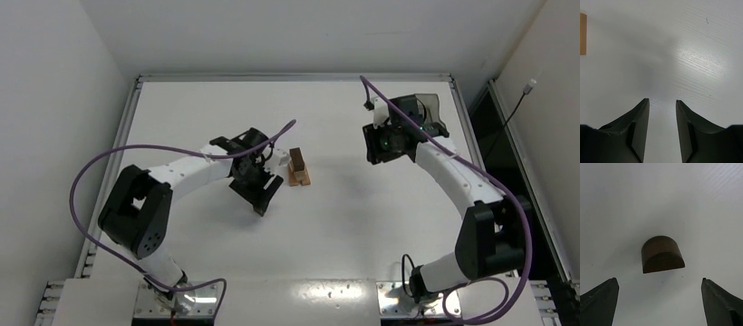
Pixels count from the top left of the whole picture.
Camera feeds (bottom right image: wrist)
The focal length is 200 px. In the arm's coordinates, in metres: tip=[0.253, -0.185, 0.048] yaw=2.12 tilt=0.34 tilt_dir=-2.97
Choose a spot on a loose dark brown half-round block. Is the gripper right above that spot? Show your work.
Loose dark brown half-round block: at (662, 254)
Spot straight below the gripper: (656, 270)
Error right in the image ≈ 0.005 m
Error up in the image ≈ 0.014 m
Image right, in the arm's axes = (cos(yaw), sin(yaw)) = (cos(2.12), sin(2.12)) = (-0.522, 0.853)
Image up, in the arm's axes = (-sin(yaw), cos(yaw)) = (-0.853, -0.522)
Move = error right * image right + error up * image up = 0.005 * (-0.522, 0.853) + 0.014 * (-0.853, -0.522) = (-0.015, -0.003) m
Goal = tip + move = (0.253, -0.185) + (-0.015, -0.003) = (0.238, -0.188) m
Length of the move = sqrt((-0.015)^2 + (-0.003)^2) = 0.015 m
Lined up (within 0.02 m)? 0.015 < 0.02, so yes
